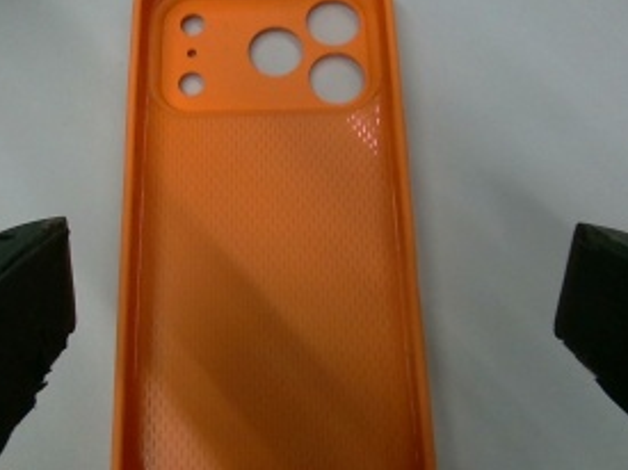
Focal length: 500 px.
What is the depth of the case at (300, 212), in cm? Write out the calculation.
Physical size ≈ 7.7 cm
Edges: (124, 212), (412, 212)
Size in pixels = 412 - 124 = 288 px
Distance from the camera = focal length × physical size / size in pixels = 500 × 7.7 / 288 = 13.4 cm
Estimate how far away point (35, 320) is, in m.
0.076
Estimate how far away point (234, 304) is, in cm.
13.0
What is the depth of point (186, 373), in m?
0.126
